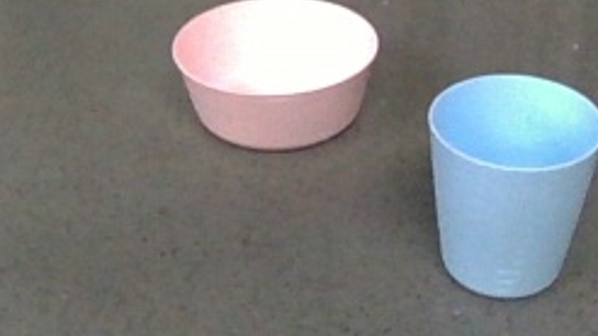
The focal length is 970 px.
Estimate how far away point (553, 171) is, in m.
0.406
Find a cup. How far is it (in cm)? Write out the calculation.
Location: (514, 140)
Opposite edges: (516, 76), (516, 295)
Size in the image = 295 − 76 = 219 px
Real size ≈ 10.5 cm
Depth = focal length × real size ÷ size in the image = 970 × 10.5 ÷ 219 = 46.5 cm
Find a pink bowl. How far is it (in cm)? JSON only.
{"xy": [275, 66], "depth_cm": 63.8}
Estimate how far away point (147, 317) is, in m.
0.448
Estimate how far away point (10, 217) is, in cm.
51.4
